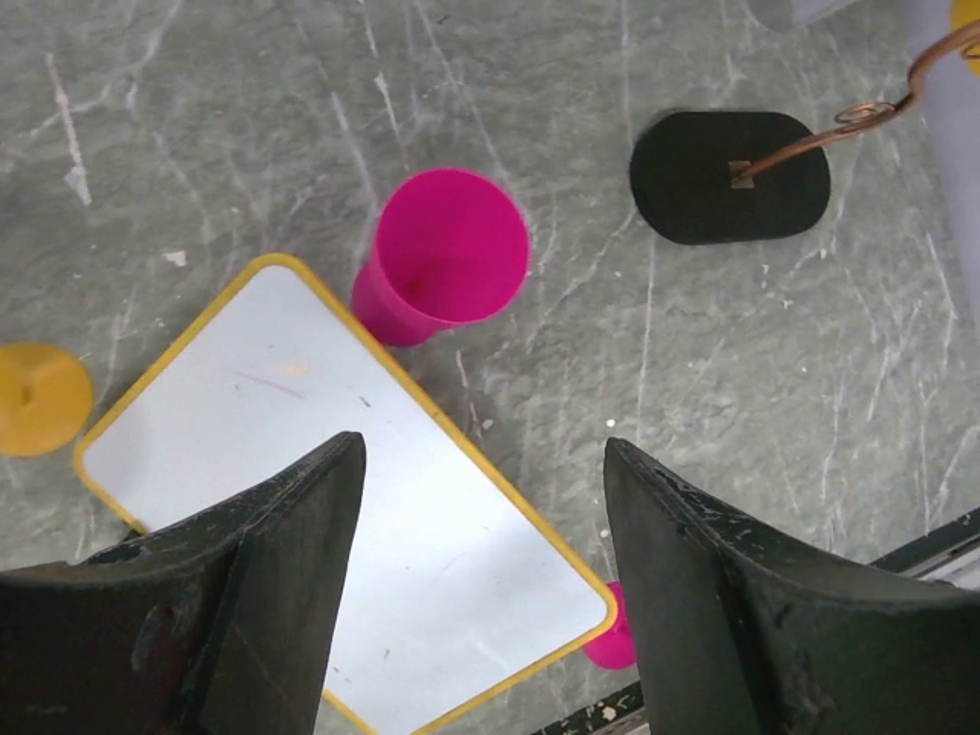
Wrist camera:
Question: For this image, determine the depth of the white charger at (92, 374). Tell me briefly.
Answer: There isn't a white charger in this view.

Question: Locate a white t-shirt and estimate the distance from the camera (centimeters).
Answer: I don't see a white t-shirt.

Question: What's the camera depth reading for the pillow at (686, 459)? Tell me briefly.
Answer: I don't see a pillow.

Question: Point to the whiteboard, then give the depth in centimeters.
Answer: (421, 536), 35.9 cm

